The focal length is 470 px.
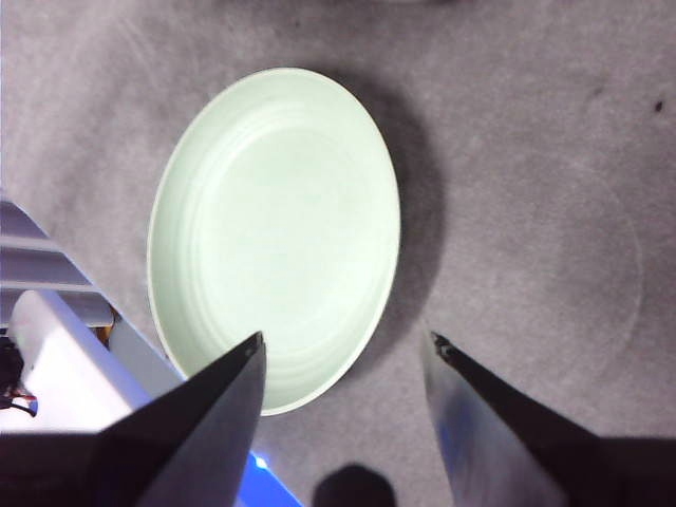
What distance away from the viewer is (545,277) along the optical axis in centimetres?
20.3

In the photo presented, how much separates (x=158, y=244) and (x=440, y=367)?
292mm

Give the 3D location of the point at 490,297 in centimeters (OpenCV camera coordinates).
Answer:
(6.5, 2.1, 21.7)

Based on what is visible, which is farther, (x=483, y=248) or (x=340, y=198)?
(x=340, y=198)

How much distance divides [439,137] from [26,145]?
0.523 metres

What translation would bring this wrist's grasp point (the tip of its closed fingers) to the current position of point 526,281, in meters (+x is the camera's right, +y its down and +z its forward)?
(0.078, -0.013, 0.074)

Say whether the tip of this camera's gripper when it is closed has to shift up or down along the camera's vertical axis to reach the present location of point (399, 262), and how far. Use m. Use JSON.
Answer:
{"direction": "up", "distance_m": 0.020}

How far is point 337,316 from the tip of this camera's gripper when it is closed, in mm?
135

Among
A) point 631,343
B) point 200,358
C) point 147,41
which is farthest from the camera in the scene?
point 147,41

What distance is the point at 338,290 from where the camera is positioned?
268 millimetres

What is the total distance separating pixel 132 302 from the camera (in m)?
0.396

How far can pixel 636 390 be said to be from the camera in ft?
0.597

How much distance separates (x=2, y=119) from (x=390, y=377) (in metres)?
0.623

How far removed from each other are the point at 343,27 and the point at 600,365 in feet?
0.754

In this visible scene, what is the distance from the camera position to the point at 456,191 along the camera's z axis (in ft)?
0.753

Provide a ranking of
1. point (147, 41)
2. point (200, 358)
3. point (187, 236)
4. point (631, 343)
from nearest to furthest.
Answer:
point (631, 343) < point (200, 358) < point (187, 236) < point (147, 41)

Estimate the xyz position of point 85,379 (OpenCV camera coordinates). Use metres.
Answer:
(-0.233, 0.114, 0.427)

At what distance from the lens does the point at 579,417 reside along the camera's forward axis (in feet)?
0.633

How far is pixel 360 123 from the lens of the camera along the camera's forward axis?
25.5 centimetres

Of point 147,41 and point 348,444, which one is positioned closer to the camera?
point 348,444

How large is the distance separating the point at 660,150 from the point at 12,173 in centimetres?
64.7

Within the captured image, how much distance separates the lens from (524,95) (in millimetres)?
216

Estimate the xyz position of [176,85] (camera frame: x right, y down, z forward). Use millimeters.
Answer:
(-137, -135, 387)

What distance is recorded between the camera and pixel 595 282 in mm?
193

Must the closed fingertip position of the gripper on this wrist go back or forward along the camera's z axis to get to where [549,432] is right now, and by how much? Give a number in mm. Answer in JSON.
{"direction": "back", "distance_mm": 52}

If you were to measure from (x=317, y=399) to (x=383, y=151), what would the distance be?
0.483ft

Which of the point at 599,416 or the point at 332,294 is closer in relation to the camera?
the point at 599,416
